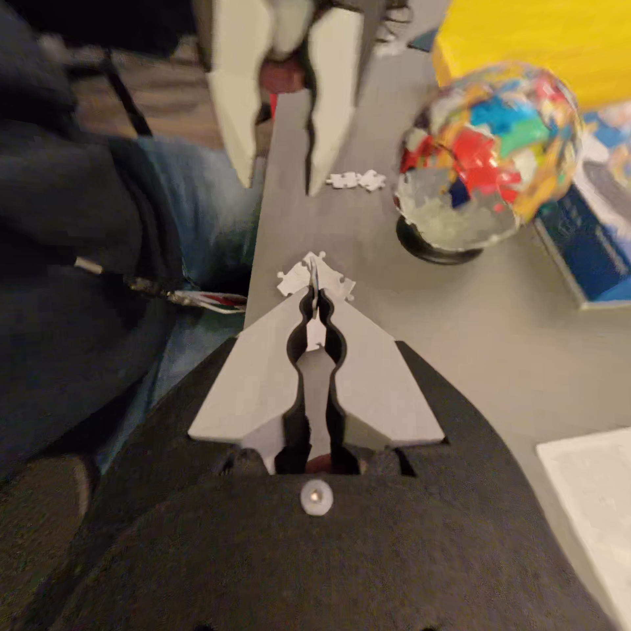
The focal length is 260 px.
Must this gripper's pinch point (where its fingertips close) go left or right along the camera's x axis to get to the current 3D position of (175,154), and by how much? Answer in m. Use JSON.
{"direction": "left", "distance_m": 0.191}

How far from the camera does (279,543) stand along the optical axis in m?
0.04

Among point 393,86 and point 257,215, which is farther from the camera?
point 393,86

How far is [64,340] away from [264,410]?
0.17 m

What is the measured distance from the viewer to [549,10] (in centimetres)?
36.1

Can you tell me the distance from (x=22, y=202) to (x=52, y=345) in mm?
84

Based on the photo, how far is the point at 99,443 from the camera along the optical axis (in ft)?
0.70

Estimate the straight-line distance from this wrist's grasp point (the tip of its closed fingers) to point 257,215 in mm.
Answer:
298

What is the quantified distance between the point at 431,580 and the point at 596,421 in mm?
240

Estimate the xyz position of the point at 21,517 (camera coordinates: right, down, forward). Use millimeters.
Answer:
(-140, 96, 126)

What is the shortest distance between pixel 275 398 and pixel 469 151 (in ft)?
0.64

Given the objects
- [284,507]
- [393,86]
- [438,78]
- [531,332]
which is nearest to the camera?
[284,507]

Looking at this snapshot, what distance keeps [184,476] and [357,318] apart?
7.4 cm

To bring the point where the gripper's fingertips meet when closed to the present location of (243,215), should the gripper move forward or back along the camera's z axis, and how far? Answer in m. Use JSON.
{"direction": "forward", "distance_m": 0.237}

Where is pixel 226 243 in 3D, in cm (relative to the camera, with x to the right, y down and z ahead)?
(-12.8, -10.5, 38.3)

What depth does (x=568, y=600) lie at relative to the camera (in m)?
0.04

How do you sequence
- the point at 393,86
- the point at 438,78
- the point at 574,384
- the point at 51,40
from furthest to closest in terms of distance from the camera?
1. the point at 393,86
2. the point at 438,78
3. the point at 51,40
4. the point at 574,384

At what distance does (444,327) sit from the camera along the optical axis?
0.23 metres

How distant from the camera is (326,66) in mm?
143

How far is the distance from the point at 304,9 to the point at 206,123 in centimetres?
201.9

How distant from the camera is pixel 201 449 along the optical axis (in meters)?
0.06

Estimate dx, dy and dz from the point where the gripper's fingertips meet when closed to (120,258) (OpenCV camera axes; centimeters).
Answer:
(-16.1, -3.2, 6.6)

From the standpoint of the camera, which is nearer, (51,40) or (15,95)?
(15,95)

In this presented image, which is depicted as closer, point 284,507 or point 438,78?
point 284,507

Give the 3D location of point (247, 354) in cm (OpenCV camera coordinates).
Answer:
(-2.3, 1.3, 8.8)

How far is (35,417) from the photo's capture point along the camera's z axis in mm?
148

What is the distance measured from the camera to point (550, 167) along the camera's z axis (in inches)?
6.56
